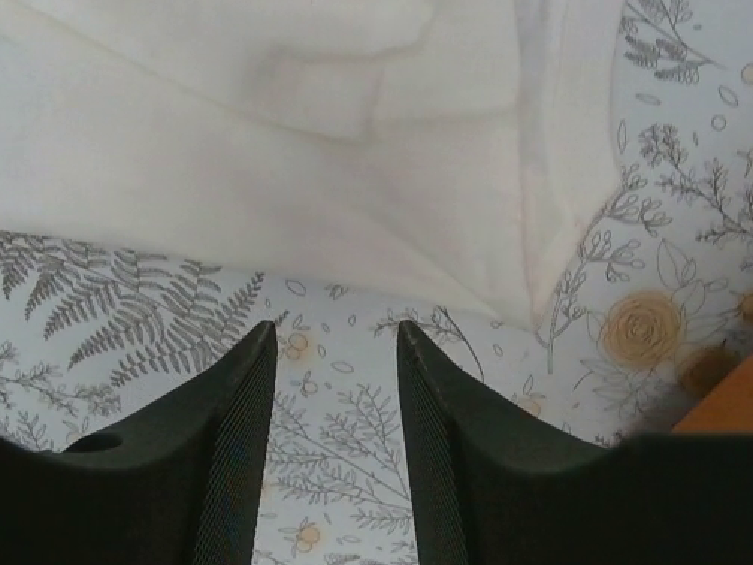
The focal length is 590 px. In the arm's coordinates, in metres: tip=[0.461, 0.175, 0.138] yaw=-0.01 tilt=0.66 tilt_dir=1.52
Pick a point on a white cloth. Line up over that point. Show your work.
White cloth: pixel (103, 68)
Going straight down, the gripper lands at: (332, 244)
Offset right in the image ≈ -0.096 m
Offset up in the image ≈ 0.077 m
Image right, in the arm's axes = (cos(yaw), sin(yaw)) = (cos(-0.01), sin(-0.01)) = (1.000, -0.010)
Image up, in the arm's axes = (-sin(yaw), cos(yaw)) = (0.010, 1.000)
Move = offset right × image right + offset up × image up = -0.096 × (1.000, -0.010) + 0.077 × (0.010, 1.000) = (-0.095, 0.078) m
Goal = tip + move = (0.461, 0.175) + (-0.095, 0.078) = (0.366, 0.253) m
Length of the move = √((-0.095)² + 0.078²) = 0.123 m
Lined up to begin with (within 0.02 m)? 0.123 ≥ 0.02, so no
